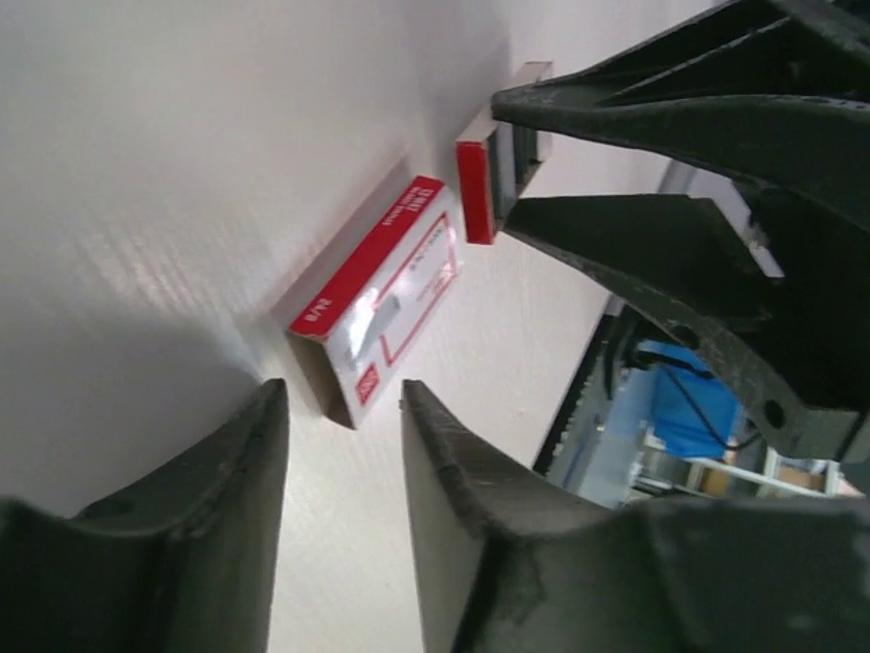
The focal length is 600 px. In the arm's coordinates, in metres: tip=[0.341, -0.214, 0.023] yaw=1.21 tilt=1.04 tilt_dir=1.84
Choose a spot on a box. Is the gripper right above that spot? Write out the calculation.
Box: pixel (357, 326)
Where the gripper would land: (291, 376)
Offset right in the image: about 0.015 m
Offset up in the image: about 0.011 m
Image right, in the arm's axes = (cos(yaw), sin(yaw)) = (cos(1.21), sin(1.21)) = (0.353, 0.936)
Image up, in the arm's axes = (-sin(yaw), cos(yaw)) = (-0.936, 0.353)
Move = offset right * image right + offset up * image up = 0.015 * (0.353, 0.936) + 0.011 * (-0.936, 0.353) = (-0.005, 0.018) m
Goal = tip + move = (0.341, -0.214) + (-0.005, 0.018) = (0.336, -0.196) m
Length of the move = sqrt((-0.005)^2 + 0.018^2) = 0.019 m
Lined up (within 0.02 m)? 0.019 < 0.02, so yes
